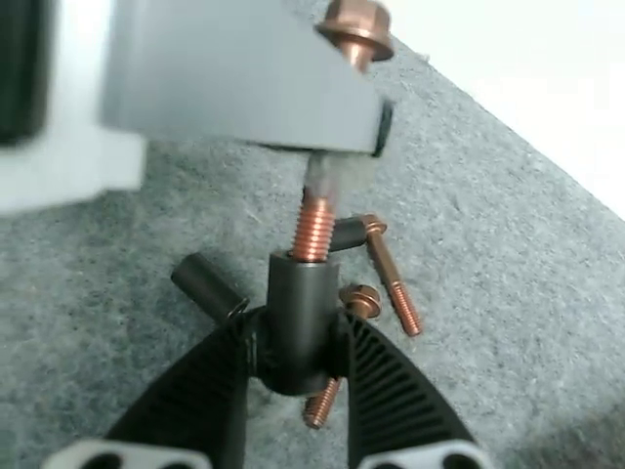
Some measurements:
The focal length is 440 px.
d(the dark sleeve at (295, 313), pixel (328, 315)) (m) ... 0.01
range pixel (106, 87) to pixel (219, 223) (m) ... 0.19
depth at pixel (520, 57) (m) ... 0.42
